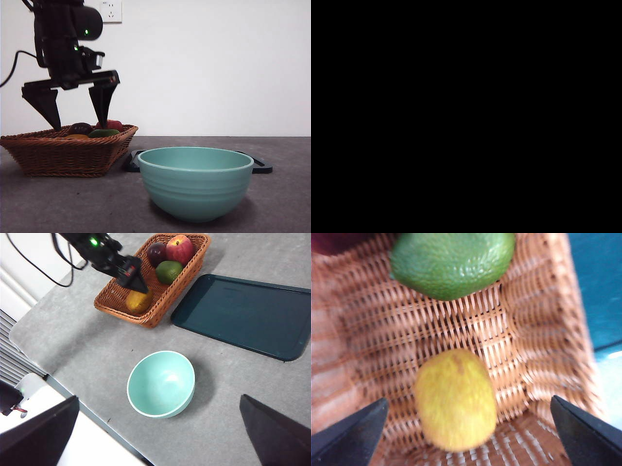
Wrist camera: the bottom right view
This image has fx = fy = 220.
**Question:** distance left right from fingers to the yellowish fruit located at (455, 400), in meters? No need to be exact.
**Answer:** Left by 0.01 meters.

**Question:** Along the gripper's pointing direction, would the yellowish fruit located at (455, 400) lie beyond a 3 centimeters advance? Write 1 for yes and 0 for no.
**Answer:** 0

